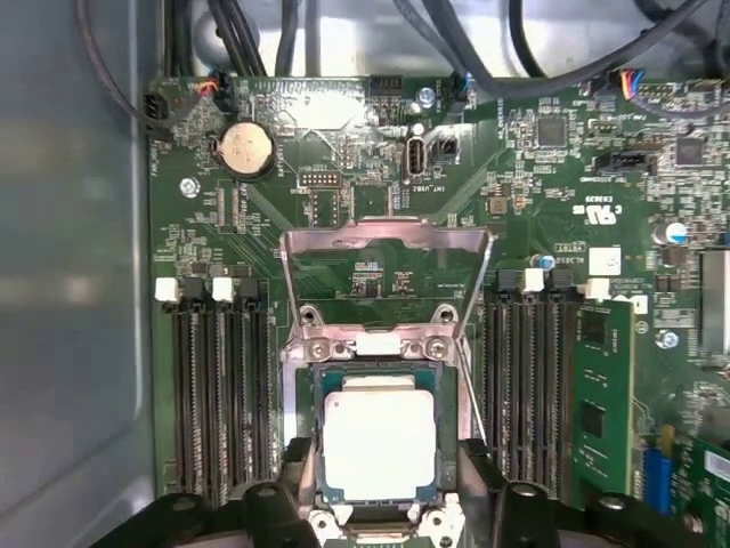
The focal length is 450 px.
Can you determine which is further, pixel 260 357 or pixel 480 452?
pixel 260 357

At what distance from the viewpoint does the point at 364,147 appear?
0.596ft

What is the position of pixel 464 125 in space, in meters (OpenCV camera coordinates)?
(0.041, -0.062, 0.183)

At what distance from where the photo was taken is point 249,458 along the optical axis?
18.2 centimetres

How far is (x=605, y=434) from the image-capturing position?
0.16 meters

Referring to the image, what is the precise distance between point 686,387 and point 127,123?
9.73 inches

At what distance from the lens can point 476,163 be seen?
0.601ft

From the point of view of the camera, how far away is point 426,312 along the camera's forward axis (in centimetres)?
18.4

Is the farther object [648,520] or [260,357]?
[260,357]

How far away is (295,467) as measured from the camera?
0.412 ft

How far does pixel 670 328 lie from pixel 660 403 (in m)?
0.03

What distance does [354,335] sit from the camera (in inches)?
7.08

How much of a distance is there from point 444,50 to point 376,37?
6.6 cm

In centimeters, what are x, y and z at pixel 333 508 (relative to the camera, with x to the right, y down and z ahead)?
(-1.2, 9.3, 18.2)

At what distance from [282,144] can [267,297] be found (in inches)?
2.42

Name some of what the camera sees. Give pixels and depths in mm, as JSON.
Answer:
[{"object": "cpu cover", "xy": [388, 236], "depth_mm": 183}]

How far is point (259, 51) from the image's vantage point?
0.639 feet

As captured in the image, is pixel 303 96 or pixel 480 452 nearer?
pixel 480 452
